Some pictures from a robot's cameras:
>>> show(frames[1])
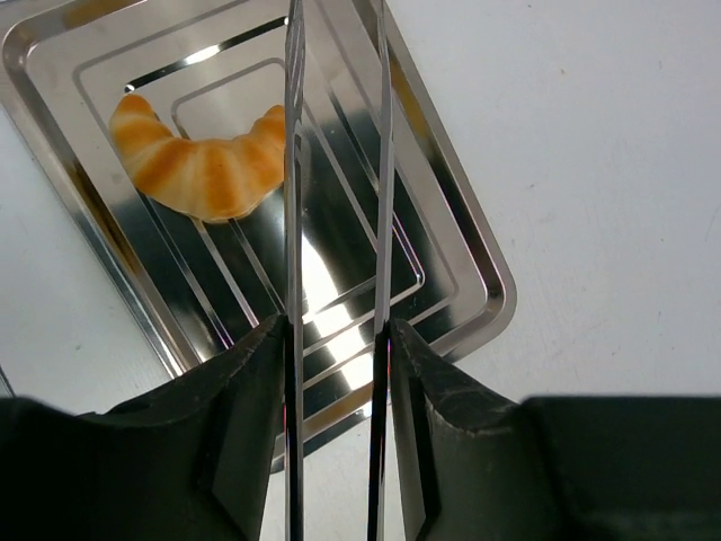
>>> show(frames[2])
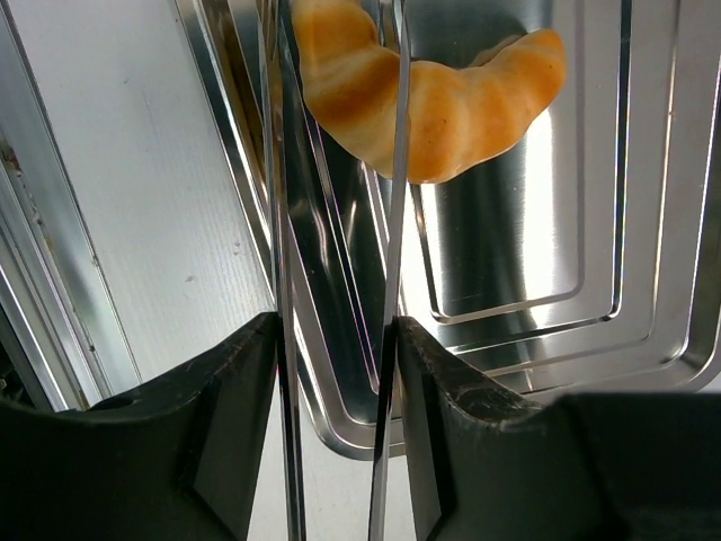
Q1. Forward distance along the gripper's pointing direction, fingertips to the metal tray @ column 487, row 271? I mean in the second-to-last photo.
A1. 5.8 inches

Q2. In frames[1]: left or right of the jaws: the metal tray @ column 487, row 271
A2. right

